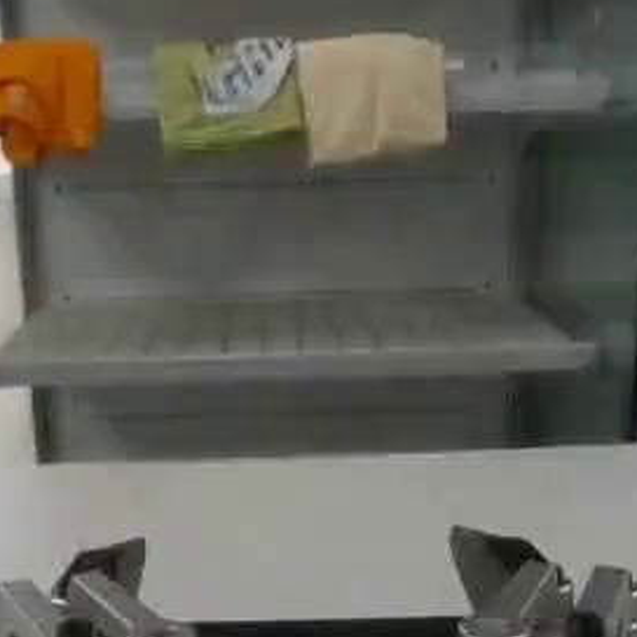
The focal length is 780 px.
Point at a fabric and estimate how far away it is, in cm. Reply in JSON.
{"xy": [373, 73], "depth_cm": 101.4}
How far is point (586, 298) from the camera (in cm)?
117.9
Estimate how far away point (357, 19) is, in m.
1.358
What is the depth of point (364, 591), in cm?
41.0
